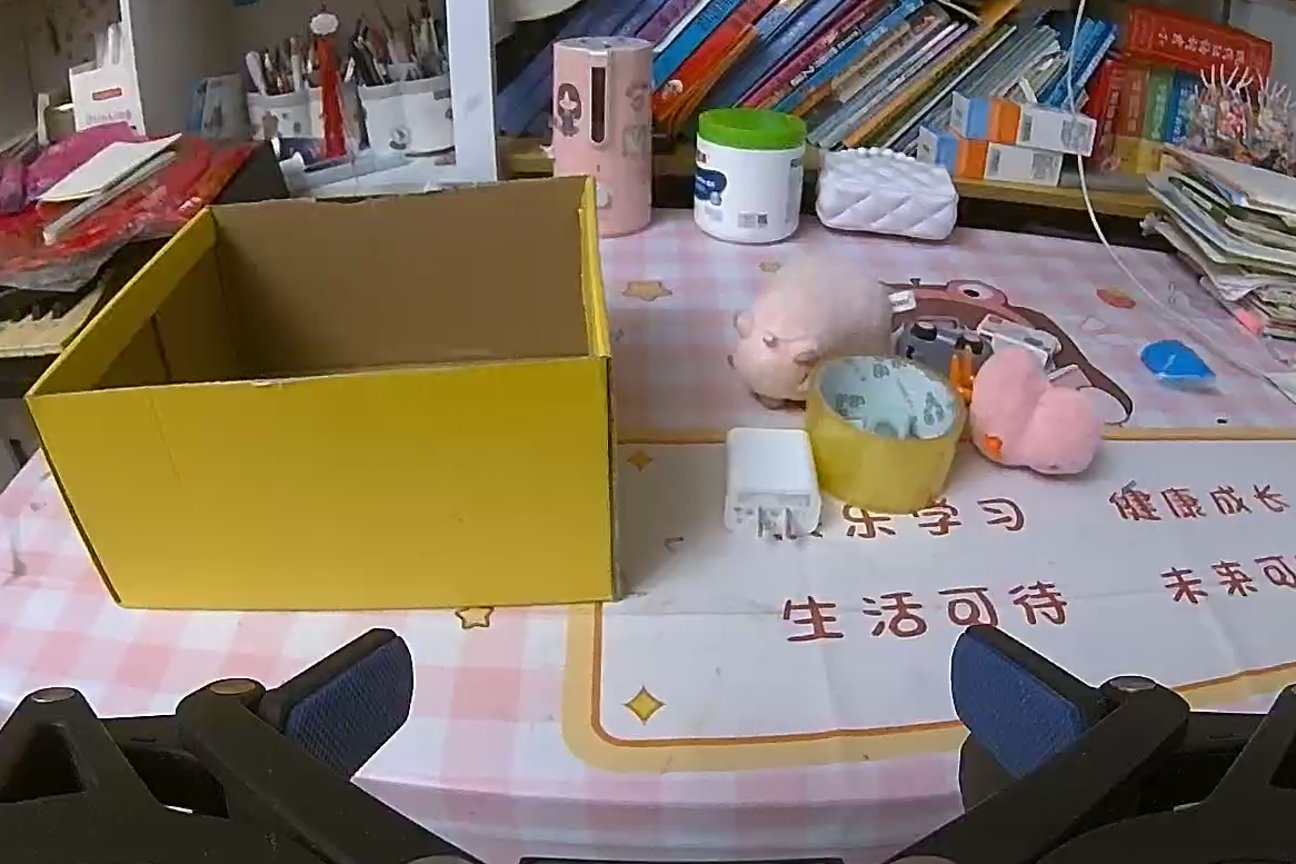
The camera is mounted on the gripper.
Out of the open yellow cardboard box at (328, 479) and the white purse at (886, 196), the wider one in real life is the open yellow cardboard box.
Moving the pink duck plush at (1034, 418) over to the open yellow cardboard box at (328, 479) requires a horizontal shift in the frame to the left.
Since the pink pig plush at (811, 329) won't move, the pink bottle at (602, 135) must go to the right in the image to meet it.
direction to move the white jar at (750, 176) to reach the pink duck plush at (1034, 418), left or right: right
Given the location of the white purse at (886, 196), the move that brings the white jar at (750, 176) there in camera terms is 0.120 metres to the right, 0.003 metres down and 0.035 metres forward.
